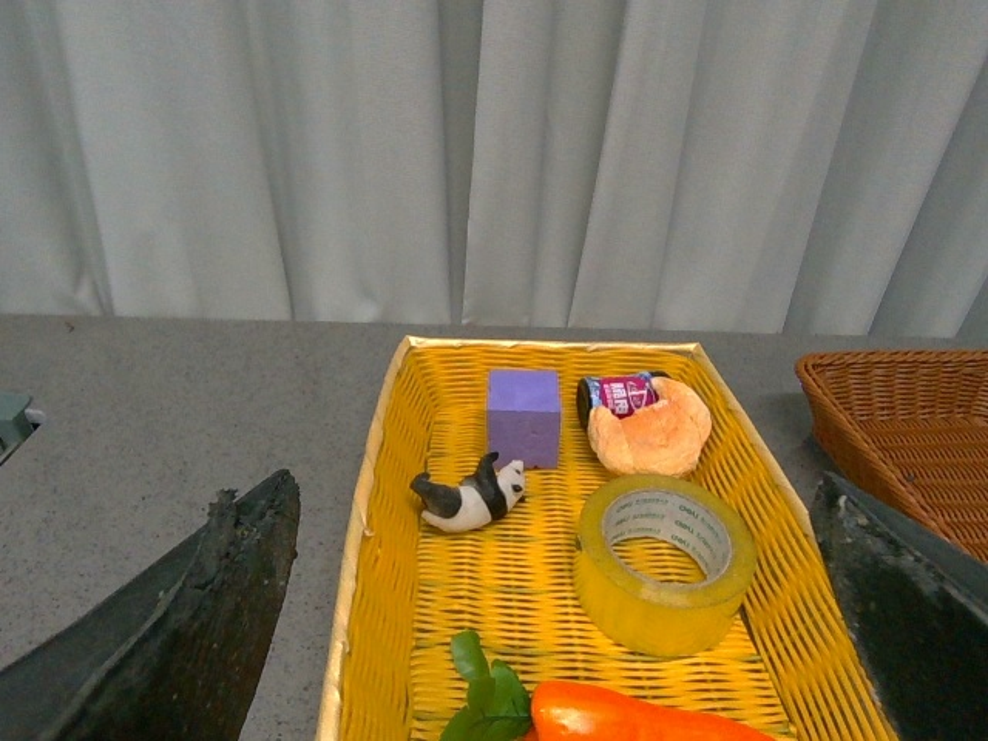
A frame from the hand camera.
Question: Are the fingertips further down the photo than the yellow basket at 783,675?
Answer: no

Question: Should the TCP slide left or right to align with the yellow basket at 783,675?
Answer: right

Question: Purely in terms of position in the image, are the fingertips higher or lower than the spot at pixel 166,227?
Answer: lower

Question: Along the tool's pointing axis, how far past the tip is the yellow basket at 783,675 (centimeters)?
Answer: 14.2

